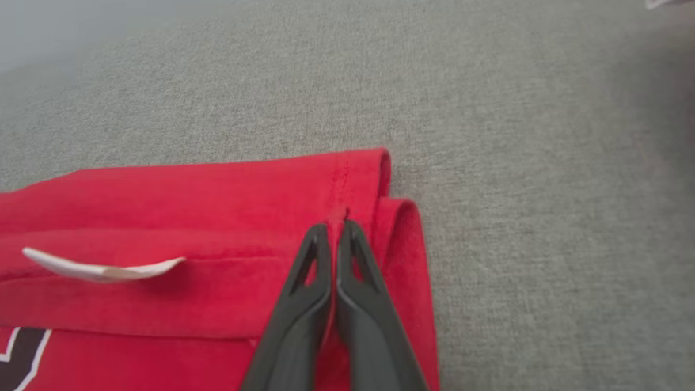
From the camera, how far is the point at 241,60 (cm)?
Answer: It's 23.2 cm away.
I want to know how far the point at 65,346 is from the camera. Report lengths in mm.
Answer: Maybe 130 mm.
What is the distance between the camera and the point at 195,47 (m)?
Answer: About 0.265 m from the camera.
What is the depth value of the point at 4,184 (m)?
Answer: Looks like 0.218 m.
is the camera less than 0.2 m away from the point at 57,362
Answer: yes
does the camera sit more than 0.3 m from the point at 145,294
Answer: no
